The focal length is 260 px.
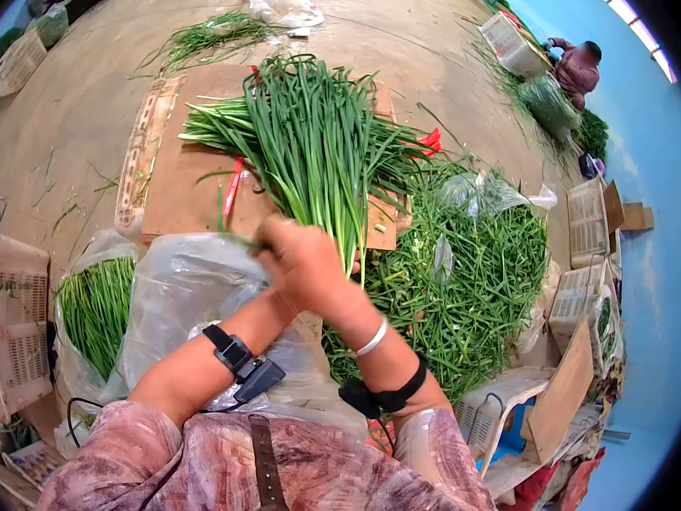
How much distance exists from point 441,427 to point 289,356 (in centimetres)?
24.0

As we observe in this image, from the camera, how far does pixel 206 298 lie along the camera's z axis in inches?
12.98

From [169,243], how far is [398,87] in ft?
3.838

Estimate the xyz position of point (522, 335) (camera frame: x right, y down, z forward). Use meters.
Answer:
(0.890, 0.377, 0.991)

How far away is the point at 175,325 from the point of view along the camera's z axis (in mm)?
291

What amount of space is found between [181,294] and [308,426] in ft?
0.765

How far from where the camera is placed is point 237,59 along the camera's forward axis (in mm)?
826

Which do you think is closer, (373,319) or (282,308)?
(373,319)

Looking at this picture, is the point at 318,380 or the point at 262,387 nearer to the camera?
the point at 262,387

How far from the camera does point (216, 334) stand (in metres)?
0.278

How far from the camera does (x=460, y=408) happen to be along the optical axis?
767 millimetres

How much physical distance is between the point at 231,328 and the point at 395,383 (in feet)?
0.676

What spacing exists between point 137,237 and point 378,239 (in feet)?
1.451

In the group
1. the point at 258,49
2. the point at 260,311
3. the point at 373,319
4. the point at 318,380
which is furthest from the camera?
the point at 258,49

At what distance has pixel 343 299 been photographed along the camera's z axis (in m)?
0.251

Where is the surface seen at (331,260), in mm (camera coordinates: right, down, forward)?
(-9, 5, 256)

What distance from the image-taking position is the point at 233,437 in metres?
0.181

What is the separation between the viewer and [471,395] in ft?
2.385

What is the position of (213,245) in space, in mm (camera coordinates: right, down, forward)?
(-176, -15, 332)

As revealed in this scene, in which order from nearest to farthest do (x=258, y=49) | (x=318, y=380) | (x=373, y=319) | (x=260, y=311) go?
1. (x=373, y=319)
2. (x=260, y=311)
3. (x=318, y=380)
4. (x=258, y=49)

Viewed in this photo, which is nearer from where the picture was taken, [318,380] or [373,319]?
[373,319]

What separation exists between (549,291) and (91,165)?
2140mm

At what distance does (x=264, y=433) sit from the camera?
0.205 meters
